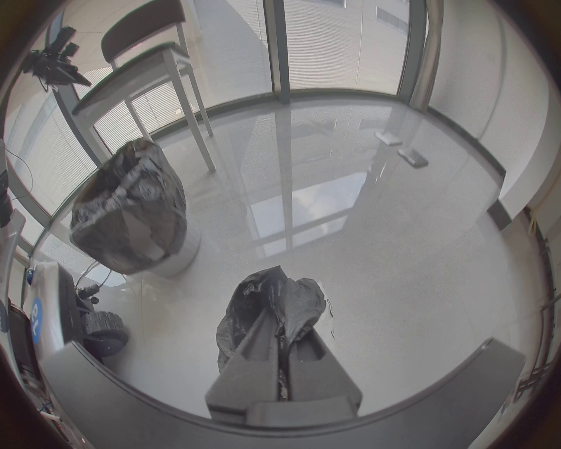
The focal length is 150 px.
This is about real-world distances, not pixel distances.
1. dist pixel (x=175, y=324) to pixel (x=370, y=278)? Reply in plain English.
Best guess: 40.7 cm.
2. Straight-line distance, pixel (x=289, y=252) to pixel (x=414, y=281)? Reply in plain English.
Straight line: 26.2 cm.
3. By how much does the camera's distance to pixel (x=289, y=252) exceed its distance to pixel (x=267, y=277)? Reply in plain English.
About 21.8 cm further away.
4. distance camera pixel (x=259, y=210)
Reply in plain English.
Depth: 35.0 cm.
5. From where this photo was taken, how far away is pixel (x=216, y=284)? Reply in plain English.
28.0 cm from the camera.
6. Between pixel (x=267, y=277) and pixel (x=216, y=284), what's the distance? Reply in plain English.
approx 25.6 cm
